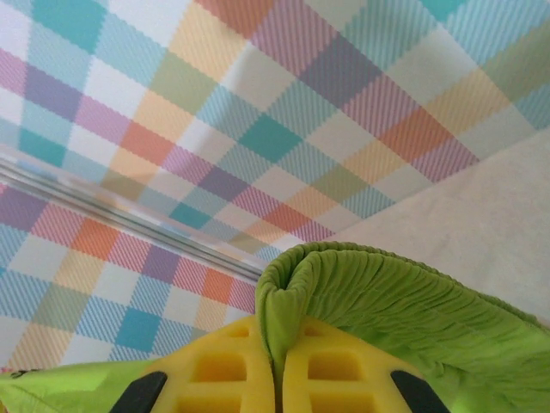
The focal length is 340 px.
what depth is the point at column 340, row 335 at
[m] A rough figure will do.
0.08 metres

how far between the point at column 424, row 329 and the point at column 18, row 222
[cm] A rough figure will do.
88 centimetres

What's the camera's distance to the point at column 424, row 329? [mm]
129 millimetres

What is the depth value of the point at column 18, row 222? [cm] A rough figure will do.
75 centimetres

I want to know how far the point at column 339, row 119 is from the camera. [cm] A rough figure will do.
55 centimetres

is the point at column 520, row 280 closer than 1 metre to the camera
yes

